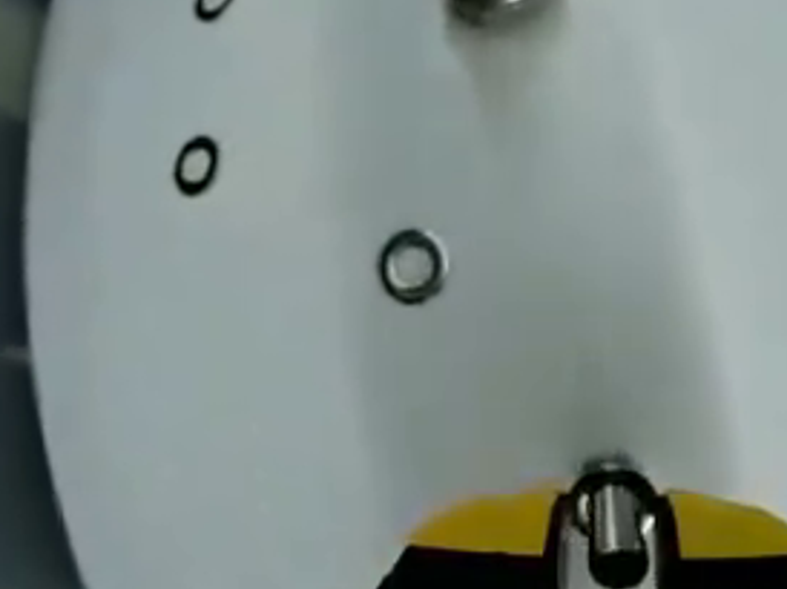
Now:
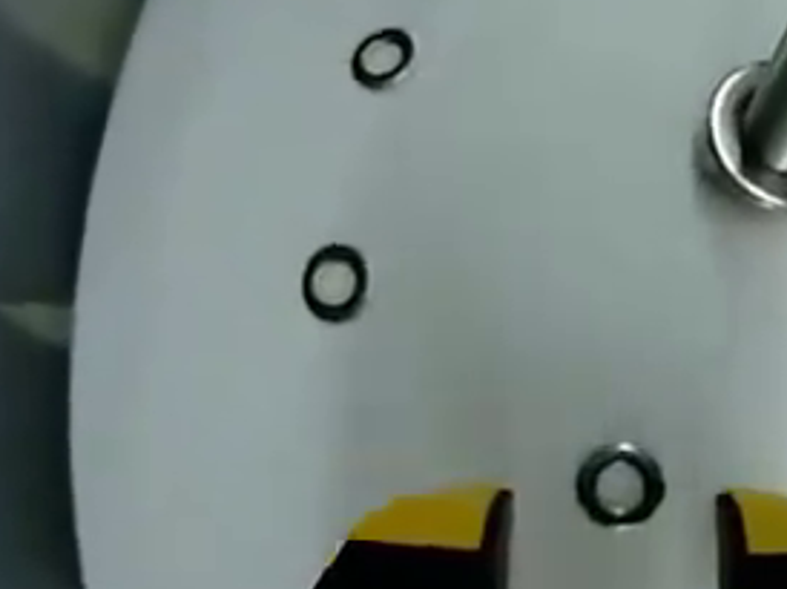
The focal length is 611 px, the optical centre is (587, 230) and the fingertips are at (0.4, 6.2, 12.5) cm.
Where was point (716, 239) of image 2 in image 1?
[467, 60]
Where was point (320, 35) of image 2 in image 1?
out of view
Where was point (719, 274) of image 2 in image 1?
[472, 85]
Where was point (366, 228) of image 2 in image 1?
[215, 122]
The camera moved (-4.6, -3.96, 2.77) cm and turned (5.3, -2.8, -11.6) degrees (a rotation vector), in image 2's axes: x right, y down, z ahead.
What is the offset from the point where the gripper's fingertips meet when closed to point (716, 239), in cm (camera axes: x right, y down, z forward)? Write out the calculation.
Same point in image 1: (467, 60)
Lens distortion: small
With the camera's turn undone = (467, 60) rotated by (-5.3, 2.8, 11.6) degrees = (530, 103)
Disparity in x = 530 - 716 = -186 px
Pixels from centre = 530 - 587 = -57 px
Depth = (focal length * move right - pixels from centre * move ahead) / disparity = (611 * (-4.6) - (-57) * 2.77) / (-186) = (-2810.6 - (-157.89)) / (-186) = -2652.71 / (-186) = 14.3 cm
Right of the camera = (x - centre x) * depth / focal length = (716 - 587) * 14.3 / 611 = 3.0 cm
Down from the camera = (y - centre y) * depth / focal length = (239 - 230) * 14.3 / 611 = 0.2 cm
Offset = (right, down, depth) - fingertips = (3.0, 0.2, 14.3) - (0.4, 6.2, 12.5) = (2.6, -6.0, 1.8) cm
Between the fingers? no
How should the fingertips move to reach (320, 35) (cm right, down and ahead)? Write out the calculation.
Same point in image 1: out of view, so can't triangulate
Depth: about 16.1 cm
Right of the camera: about -7.9 cm
Down from the camera: about -5.7 cm
Offset = (right, down, depth) - fingertips = (-7.9, -5.7, 16.1) - (0.4, 6.2, 12.5) = (-8.3, -11.9, 3.6) cm
Between the fingers? no
